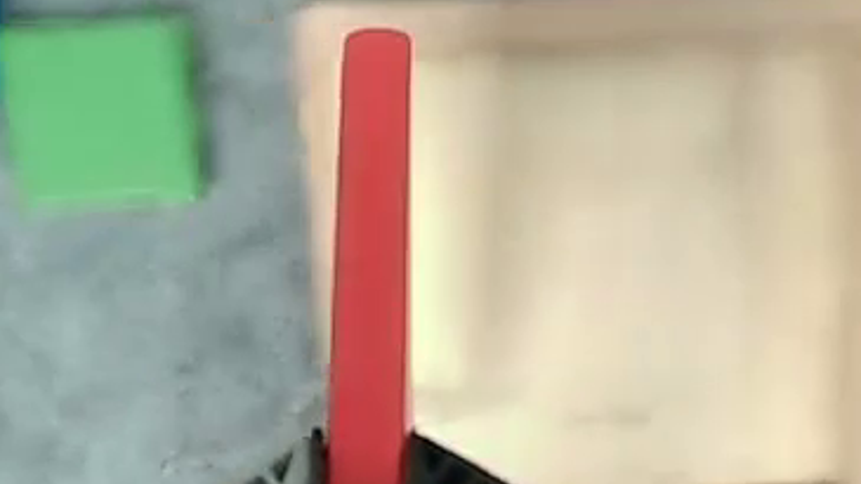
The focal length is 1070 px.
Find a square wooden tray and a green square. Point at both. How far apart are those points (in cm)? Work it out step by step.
Square wooden tray: at (659, 166), depth ≈ 20.5 cm
Green square: at (97, 95), depth ≈ 19.4 cm
Offset across the image ≈ 10.4 cm
Depth offset = 20.5 - 19.4 = 1.1 cm
Straight-line distance = √(offset across the image² + depth offset²) = √(10.4² + 1.1²) = 10.5 cm
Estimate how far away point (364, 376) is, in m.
0.119
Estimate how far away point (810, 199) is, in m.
0.210
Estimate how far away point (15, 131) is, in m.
0.198
